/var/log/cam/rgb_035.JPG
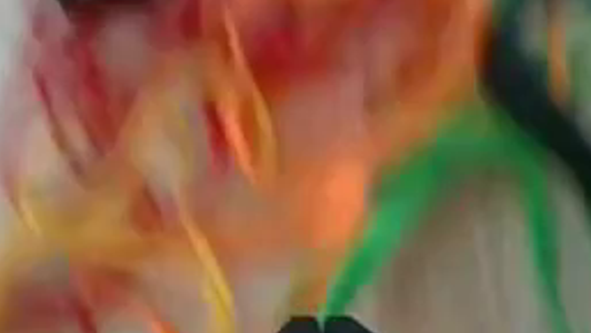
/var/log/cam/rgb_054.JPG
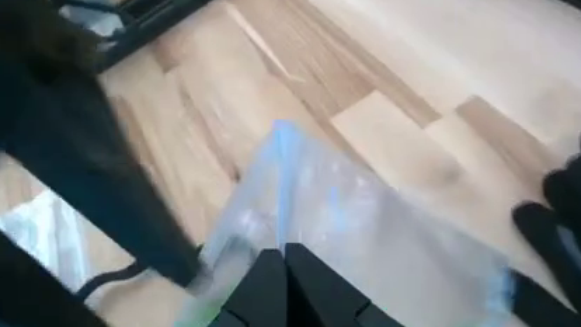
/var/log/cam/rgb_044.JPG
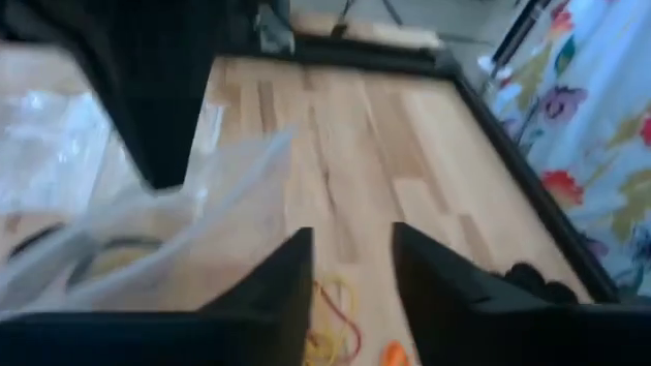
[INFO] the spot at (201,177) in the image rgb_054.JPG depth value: 35.4 cm
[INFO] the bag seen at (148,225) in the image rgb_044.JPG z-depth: 29.2 cm
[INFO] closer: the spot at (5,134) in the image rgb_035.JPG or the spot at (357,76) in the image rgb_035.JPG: the spot at (357,76) in the image rgb_035.JPG
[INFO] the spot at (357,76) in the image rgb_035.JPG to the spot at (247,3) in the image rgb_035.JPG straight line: 3.2 cm
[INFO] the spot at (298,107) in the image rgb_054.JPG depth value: 36.9 cm
